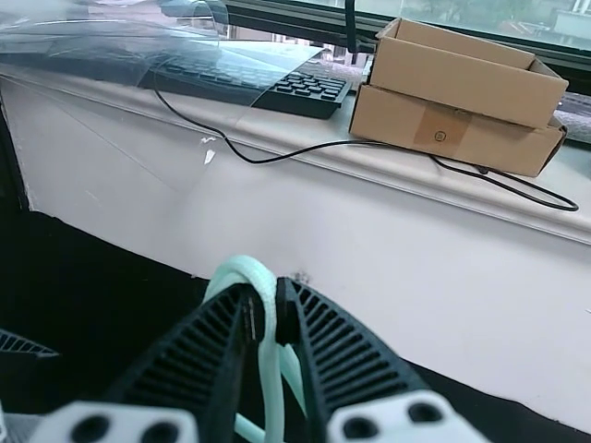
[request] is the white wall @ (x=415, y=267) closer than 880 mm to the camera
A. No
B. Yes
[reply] B. Yes
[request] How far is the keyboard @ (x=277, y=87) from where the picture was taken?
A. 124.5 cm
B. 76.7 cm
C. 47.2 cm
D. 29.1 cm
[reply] C. 47.2 cm
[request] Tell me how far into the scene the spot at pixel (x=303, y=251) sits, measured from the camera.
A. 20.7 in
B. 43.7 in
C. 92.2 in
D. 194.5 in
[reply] A. 20.7 in
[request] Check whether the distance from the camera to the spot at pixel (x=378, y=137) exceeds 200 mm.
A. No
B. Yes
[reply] B. Yes
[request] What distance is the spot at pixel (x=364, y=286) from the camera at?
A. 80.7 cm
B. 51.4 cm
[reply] B. 51.4 cm
